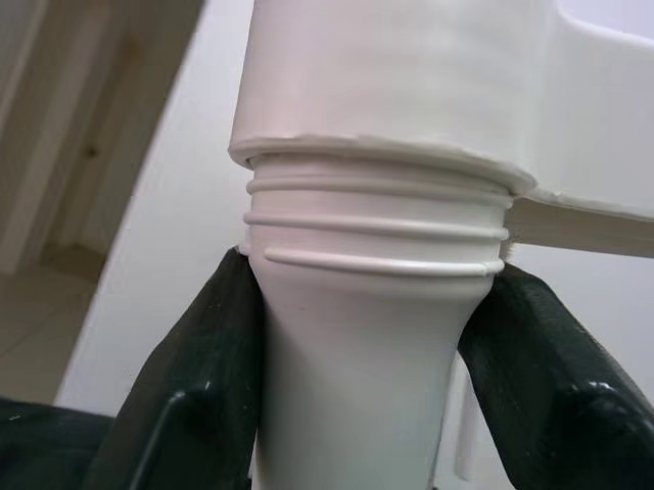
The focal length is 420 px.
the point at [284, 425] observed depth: 7.4 cm.
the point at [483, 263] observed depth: 6.6 cm.
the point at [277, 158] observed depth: 6.5 cm.
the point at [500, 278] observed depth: 7.4 cm.
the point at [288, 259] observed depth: 6.3 cm.
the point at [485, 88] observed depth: 5.9 cm.
